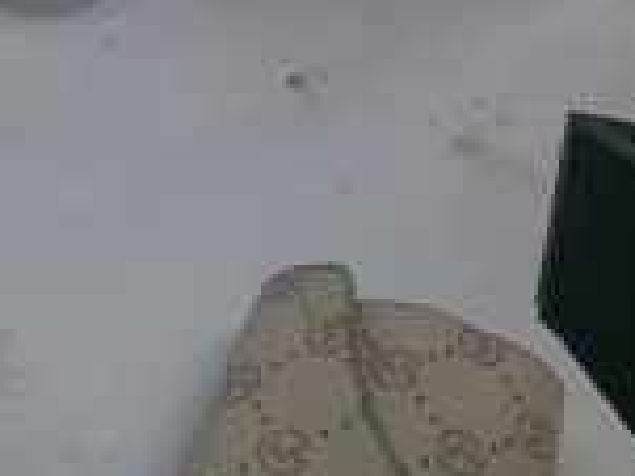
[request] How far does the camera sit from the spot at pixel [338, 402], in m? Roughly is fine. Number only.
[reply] 0.16
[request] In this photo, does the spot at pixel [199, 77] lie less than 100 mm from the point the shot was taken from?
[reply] No.
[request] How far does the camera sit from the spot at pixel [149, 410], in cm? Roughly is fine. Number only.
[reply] 19
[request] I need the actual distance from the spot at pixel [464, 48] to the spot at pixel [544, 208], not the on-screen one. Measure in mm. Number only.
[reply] 67
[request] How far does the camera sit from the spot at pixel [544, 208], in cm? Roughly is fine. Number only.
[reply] 25
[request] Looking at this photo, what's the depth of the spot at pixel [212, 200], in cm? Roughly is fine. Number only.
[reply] 23
